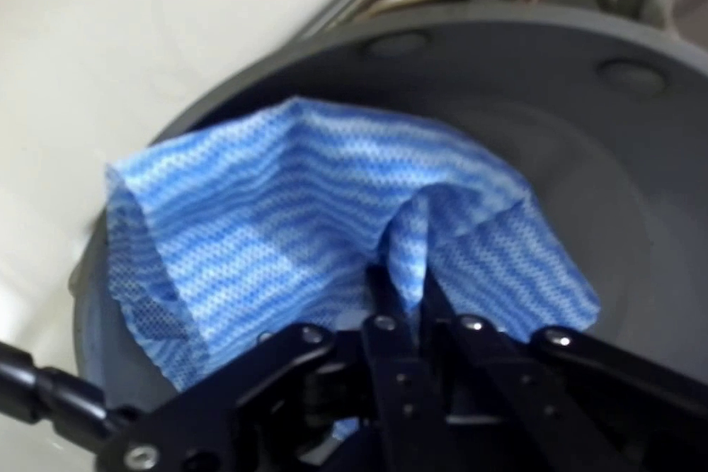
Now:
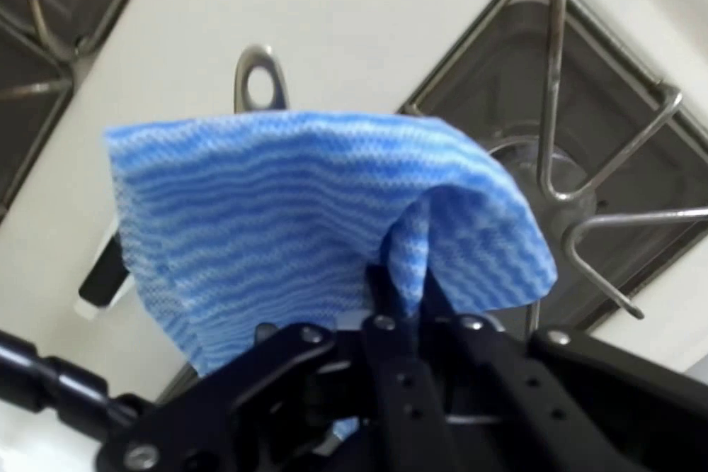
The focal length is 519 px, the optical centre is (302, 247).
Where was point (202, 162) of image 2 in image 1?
moved
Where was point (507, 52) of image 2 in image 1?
out of view
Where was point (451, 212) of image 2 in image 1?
moved
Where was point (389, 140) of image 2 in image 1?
moved
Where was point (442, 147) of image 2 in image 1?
moved
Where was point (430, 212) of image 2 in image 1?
moved
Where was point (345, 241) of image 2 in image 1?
moved
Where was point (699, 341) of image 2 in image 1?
out of view
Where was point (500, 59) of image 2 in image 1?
out of view
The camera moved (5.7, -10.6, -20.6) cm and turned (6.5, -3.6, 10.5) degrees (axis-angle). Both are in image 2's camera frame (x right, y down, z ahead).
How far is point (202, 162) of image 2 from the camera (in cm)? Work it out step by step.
Match in image 1: it moved, so can't triangulate
Depth: about 13.8 cm
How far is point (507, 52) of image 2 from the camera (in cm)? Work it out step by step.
Match in image 1: out of view, so can't triangulate
Depth: about 32.3 cm
